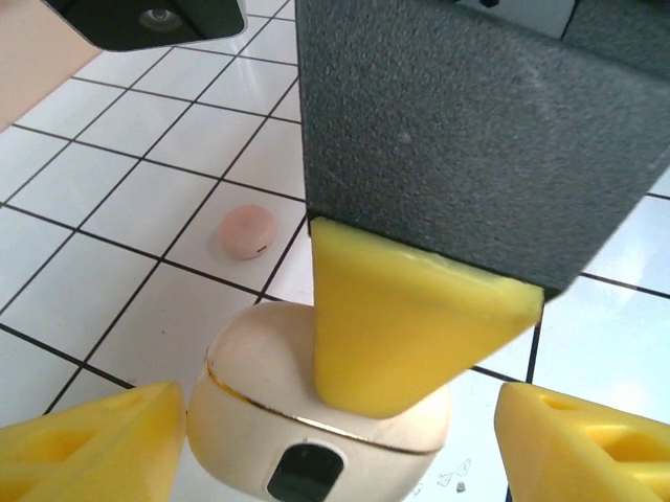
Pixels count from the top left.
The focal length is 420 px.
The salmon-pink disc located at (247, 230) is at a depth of 34.0 centimetres.
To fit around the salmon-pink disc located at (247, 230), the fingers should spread 4.9 centimetres.
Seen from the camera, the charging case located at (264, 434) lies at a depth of 7.6 centimetres.
